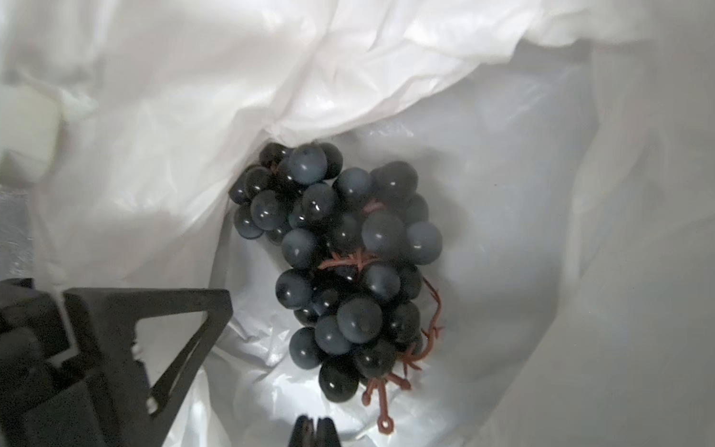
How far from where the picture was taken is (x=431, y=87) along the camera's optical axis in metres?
0.112

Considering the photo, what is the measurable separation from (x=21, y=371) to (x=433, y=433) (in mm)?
168

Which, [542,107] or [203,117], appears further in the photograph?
[542,107]

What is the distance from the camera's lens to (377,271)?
0.138 m

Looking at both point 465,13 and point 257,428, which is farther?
point 257,428

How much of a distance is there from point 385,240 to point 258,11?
9.0 cm

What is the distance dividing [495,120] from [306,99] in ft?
0.401

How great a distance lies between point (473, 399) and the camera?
0.536 feet

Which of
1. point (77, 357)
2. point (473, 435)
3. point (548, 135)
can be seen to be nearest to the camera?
point (77, 357)

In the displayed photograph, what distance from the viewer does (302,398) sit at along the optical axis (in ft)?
0.575

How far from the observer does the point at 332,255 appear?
0.151 m

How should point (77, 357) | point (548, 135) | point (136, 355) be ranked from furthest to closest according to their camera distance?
point (548, 135)
point (136, 355)
point (77, 357)

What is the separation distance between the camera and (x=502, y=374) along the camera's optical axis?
16.5 centimetres

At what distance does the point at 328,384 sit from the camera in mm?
135

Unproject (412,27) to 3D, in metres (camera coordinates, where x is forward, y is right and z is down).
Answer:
(0.099, 0.015, -0.053)

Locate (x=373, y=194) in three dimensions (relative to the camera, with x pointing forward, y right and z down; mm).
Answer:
(152, 6, -12)

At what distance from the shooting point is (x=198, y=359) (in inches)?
5.51

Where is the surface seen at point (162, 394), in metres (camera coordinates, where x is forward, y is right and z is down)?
(0.121, -0.082, 0.068)

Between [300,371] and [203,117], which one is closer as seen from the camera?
[203,117]

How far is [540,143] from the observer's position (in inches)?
7.56

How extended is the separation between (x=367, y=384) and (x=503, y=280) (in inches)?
3.44

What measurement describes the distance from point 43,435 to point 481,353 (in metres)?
0.177

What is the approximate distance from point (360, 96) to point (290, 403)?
156 millimetres
